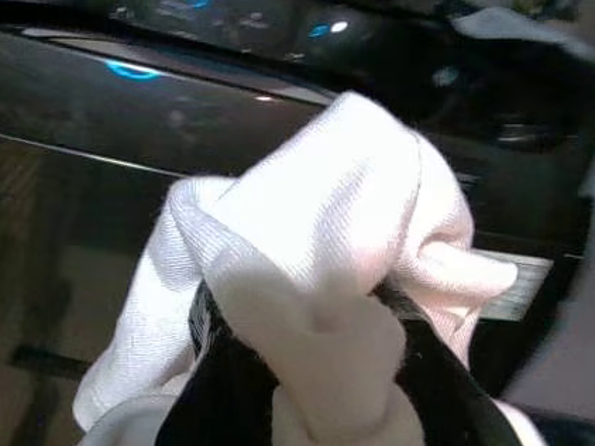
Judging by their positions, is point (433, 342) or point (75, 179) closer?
point (433, 342)

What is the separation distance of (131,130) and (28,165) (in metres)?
0.051

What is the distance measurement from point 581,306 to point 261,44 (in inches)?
16.72

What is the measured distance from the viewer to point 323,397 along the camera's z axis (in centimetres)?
5.5

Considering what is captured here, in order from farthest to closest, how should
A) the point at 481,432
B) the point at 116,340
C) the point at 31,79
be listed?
the point at 31,79, the point at 116,340, the point at 481,432

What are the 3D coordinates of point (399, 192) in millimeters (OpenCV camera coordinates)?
(13, -4, 77)

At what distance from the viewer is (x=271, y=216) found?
0.070 m

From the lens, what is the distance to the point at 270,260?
0.066 metres

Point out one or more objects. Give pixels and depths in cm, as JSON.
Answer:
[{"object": "white cloth", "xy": [319, 298], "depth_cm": 6.5}]

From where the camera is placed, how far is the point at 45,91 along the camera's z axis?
0.251 metres

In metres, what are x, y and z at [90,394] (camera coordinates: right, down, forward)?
(-0.043, 0.036, 0.116)

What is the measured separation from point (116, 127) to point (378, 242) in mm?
216

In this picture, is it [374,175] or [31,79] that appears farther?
[31,79]

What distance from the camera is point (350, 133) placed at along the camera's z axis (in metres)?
0.079

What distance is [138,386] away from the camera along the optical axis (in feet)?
0.359

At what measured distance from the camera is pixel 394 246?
0.245ft

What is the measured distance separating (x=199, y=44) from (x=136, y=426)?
22.62 inches

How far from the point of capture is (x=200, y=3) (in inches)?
23.70
